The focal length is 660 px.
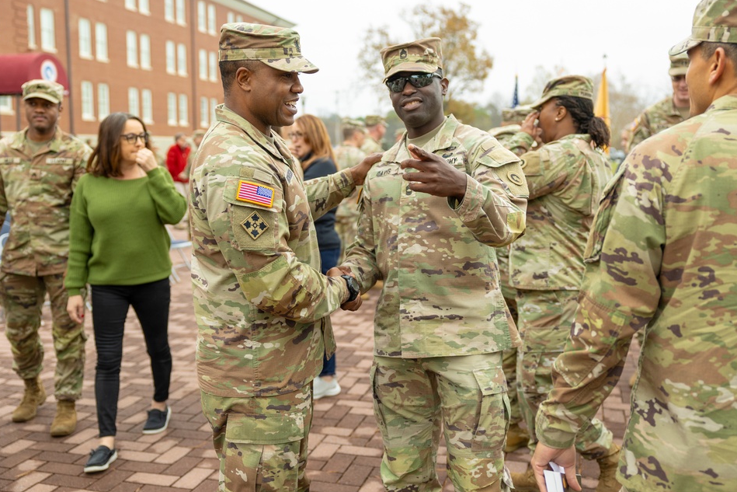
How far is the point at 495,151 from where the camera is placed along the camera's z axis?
2.77m

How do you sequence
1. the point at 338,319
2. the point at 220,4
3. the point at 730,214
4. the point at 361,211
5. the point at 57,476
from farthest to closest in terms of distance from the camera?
the point at 220,4 → the point at 338,319 → the point at 57,476 → the point at 361,211 → the point at 730,214

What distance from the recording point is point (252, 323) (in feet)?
8.48

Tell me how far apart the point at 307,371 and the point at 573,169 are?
1908 mm

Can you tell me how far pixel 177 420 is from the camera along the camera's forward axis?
16.0 feet

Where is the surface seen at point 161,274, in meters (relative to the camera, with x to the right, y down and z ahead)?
(-1.37, 0.19, 4.34)

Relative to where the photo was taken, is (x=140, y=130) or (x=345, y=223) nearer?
(x=140, y=130)

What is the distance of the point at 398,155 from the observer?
3033 millimetres

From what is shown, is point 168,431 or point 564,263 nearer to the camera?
point 564,263

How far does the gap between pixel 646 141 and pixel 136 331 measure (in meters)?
6.75

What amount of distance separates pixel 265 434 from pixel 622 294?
58.9 inches

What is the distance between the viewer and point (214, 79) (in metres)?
46.8

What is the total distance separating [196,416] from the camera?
4.95 m

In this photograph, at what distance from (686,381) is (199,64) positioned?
46.1 meters

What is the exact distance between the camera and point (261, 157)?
250 cm

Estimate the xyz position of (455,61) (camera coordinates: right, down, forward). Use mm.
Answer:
(3726, -7883, 28130)

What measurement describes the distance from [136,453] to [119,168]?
6.12 feet

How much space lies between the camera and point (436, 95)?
2.95 metres

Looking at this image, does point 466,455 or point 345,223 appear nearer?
point 466,455

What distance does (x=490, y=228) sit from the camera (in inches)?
97.5

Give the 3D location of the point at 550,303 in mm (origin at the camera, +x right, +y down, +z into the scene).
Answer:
(1030, 326, 3714)

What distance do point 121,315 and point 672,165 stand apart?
3518 mm

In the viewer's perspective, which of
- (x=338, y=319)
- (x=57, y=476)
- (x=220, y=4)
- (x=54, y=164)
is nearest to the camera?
(x=57, y=476)
